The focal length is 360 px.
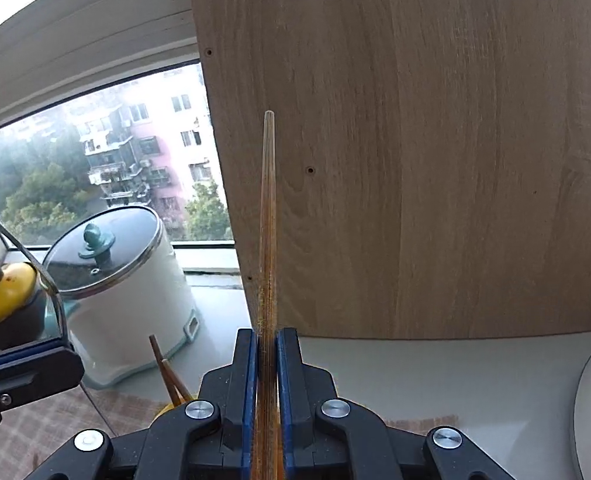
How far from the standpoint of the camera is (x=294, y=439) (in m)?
0.072

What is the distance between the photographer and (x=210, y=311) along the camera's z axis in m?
0.481

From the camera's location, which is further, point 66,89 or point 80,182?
point 80,182

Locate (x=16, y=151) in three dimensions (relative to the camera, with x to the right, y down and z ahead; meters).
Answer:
(-0.501, -0.166, 0.494)

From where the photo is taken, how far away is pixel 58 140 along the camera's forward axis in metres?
0.474

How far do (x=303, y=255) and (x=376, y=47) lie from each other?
0.216 metres

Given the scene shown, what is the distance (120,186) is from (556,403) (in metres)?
0.668

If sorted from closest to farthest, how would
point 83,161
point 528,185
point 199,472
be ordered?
point 199,472 → point 528,185 → point 83,161

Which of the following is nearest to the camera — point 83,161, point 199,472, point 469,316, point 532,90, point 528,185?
point 199,472

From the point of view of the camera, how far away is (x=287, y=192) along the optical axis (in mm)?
342

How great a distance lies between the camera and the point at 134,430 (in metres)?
0.335

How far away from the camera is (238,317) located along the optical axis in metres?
0.467

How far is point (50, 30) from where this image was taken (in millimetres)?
305

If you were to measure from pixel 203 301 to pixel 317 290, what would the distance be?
189mm

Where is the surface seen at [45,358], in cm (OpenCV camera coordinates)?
(-10.0, 4.8, 11.4)

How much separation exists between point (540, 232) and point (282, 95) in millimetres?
289

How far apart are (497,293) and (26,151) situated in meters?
0.745

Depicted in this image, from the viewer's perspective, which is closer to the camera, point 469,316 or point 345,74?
point 345,74

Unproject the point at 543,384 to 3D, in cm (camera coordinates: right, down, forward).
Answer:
(28.7, 16.1, 31.4)

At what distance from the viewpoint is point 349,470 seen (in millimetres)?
61

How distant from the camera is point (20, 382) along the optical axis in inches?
3.98

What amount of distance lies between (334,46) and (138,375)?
0.425 meters

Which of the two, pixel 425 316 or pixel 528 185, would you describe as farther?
pixel 425 316
